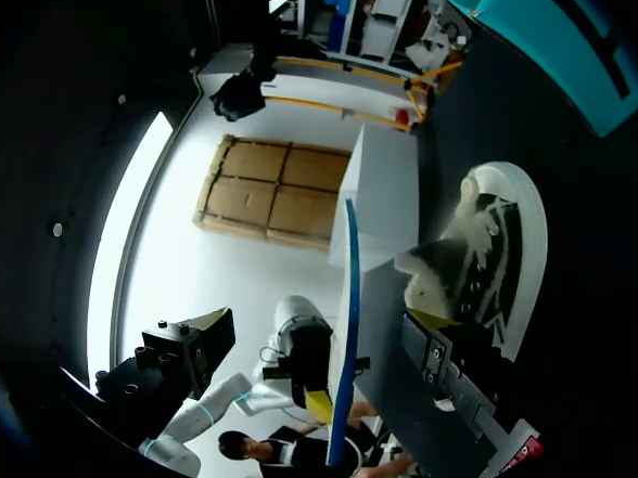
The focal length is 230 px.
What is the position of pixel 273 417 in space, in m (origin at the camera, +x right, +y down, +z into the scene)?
(-0.337, 1.349, 1.316)

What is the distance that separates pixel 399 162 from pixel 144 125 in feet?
8.21

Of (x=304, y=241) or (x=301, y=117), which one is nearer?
(x=304, y=241)

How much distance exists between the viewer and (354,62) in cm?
173.8

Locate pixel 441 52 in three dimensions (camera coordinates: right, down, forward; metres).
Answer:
(1.138, -1.723, 1.368)

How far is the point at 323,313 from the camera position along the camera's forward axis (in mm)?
1542

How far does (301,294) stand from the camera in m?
1.56

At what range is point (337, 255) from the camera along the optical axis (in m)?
0.62

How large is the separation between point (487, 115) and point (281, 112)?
81.79 inches

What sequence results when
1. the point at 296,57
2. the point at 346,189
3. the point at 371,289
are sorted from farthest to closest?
1. the point at 296,57
2. the point at 346,189
3. the point at 371,289

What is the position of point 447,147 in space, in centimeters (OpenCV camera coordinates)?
(23.6, -16.6, 35.1)

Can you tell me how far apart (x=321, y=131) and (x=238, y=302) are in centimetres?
155.6

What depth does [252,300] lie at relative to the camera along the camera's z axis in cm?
152.8

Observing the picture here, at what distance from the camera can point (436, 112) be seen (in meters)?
0.40

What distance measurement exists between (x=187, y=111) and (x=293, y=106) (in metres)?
1.20

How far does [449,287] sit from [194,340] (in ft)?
0.51

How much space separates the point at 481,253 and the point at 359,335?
1.987ft

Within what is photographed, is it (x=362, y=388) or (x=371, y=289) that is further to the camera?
(x=371, y=289)

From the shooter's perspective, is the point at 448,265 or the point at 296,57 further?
the point at 296,57

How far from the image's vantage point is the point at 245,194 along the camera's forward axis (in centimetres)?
158.5

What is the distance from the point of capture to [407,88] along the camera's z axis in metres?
1.58

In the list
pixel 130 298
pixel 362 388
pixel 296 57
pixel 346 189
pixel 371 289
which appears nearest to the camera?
pixel 362 388

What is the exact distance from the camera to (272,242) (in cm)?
159.8
